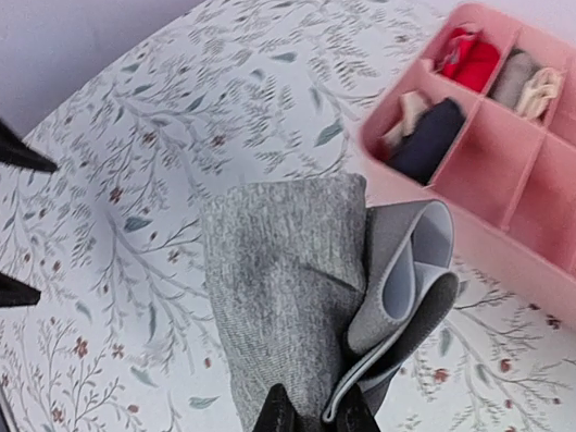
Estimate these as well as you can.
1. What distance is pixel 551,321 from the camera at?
The camera is 24.0 cm from pixel 551,321.
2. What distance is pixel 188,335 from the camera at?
The camera is 29.4 cm from pixel 188,335.
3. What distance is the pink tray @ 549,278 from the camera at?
The camera is 19.7 cm from the pink tray @ 549,278.
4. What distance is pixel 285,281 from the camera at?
The camera is 8.5 cm from pixel 285,281.
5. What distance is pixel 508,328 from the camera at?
The camera is 24.7 cm from pixel 508,328.
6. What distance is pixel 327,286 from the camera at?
The camera is 8.4 cm from pixel 327,286.
